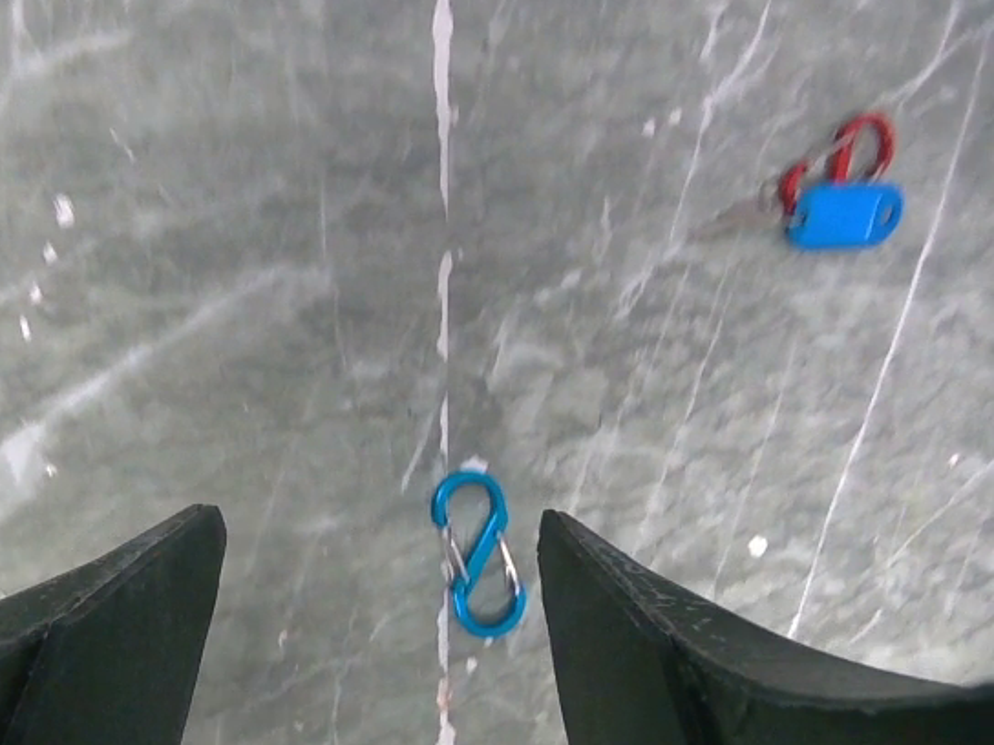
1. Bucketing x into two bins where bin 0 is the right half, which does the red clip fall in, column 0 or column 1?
column 0
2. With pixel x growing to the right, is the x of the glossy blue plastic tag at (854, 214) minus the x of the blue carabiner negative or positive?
positive
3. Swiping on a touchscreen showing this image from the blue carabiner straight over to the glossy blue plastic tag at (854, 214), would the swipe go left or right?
right
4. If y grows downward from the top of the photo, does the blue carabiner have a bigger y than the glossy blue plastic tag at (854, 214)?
yes
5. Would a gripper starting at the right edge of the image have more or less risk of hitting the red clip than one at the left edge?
more
